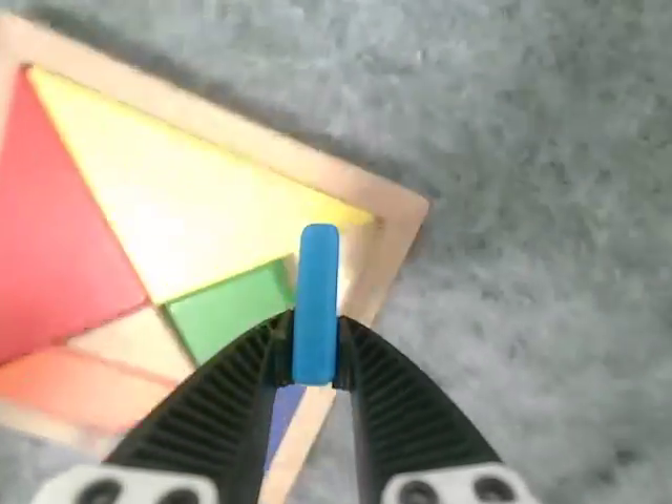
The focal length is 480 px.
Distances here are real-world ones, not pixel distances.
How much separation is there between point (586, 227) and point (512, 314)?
0.111 ft

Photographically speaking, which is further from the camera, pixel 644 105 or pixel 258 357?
pixel 644 105

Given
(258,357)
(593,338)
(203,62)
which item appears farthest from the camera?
(593,338)

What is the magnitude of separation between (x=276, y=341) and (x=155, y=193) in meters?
0.054

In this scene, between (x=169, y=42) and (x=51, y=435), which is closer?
(x=169, y=42)

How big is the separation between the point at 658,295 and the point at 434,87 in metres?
0.095

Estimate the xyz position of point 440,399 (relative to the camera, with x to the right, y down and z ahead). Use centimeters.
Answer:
(2.2, 3.0, 9.4)

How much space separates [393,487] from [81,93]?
11.6 centimetres

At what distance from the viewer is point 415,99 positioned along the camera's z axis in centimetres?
13.0

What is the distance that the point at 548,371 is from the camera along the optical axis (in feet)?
0.517

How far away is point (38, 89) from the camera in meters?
0.122

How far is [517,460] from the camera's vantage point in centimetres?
17.0

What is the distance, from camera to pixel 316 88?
12.9 cm

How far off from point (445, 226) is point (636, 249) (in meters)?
0.057

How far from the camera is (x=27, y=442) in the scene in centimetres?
17.0

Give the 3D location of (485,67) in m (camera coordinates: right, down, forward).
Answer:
(0.041, -0.047, 0.127)

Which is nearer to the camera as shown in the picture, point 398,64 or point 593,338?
point 398,64

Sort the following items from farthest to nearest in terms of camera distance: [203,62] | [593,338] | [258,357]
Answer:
[593,338], [203,62], [258,357]

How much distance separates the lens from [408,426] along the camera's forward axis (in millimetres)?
88

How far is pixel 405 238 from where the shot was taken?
5.31 inches

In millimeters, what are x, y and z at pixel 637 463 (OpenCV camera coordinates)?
(108, 77, 168)

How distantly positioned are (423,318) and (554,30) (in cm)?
8.8

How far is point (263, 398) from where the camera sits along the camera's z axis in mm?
97
